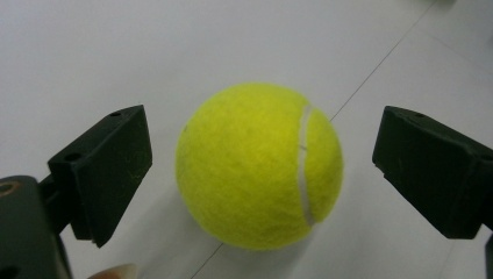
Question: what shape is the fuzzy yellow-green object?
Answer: it's round, like a sphere.

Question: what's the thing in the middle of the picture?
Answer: it's a tennis ball.

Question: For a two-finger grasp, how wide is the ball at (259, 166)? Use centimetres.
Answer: Side to side, the width of the ball at (259, 166) is about 5.7 centimeters.

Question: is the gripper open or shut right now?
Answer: it's open, with its two dark jaws held apart.

